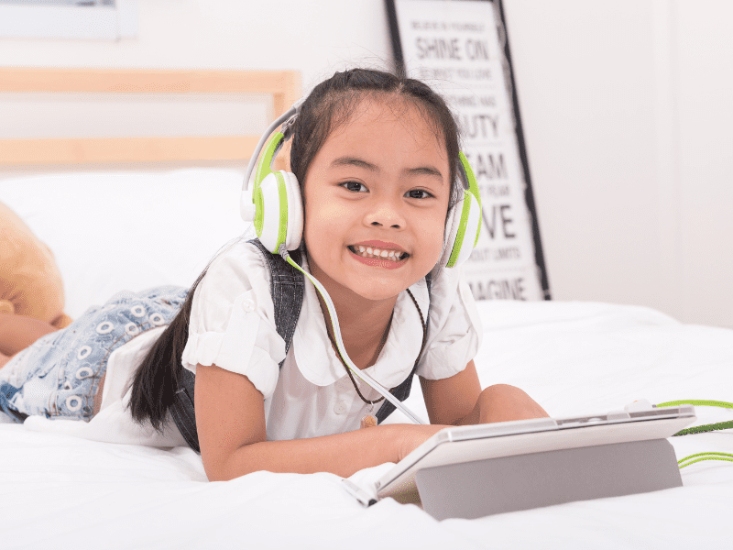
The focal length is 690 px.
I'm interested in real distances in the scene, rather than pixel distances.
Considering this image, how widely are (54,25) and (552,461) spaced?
1.83m

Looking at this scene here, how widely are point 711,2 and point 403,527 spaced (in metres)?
2.70

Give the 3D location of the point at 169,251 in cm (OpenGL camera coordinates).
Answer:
(-41, 5, -142)

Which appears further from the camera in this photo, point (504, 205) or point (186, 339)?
point (504, 205)

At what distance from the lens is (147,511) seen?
52 centimetres

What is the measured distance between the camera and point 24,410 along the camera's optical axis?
1033 mm

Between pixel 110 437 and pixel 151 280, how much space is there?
21.1 inches

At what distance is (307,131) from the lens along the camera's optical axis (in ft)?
2.65

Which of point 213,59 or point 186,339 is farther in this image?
point 213,59

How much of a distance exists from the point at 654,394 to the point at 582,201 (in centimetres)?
172

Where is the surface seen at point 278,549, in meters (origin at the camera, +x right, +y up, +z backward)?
(-0.06, -0.18, -0.44)

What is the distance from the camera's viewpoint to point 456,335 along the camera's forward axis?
0.90 meters

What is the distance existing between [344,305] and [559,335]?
710mm

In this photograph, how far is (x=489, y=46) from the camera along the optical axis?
240 cm

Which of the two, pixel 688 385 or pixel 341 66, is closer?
pixel 688 385

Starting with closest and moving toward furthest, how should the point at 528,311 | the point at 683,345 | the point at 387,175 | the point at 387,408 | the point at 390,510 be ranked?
the point at 390,510, the point at 387,175, the point at 387,408, the point at 683,345, the point at 528,311

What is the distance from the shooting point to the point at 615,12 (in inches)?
102

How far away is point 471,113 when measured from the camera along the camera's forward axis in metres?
2.37

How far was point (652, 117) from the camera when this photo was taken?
2645 mm

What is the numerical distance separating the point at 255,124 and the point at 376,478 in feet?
5.48

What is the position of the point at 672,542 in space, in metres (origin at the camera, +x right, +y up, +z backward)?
(0.20, -0.18, -0.46)

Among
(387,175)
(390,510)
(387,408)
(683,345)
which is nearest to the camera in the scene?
(390,510)

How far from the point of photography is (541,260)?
7.98ft
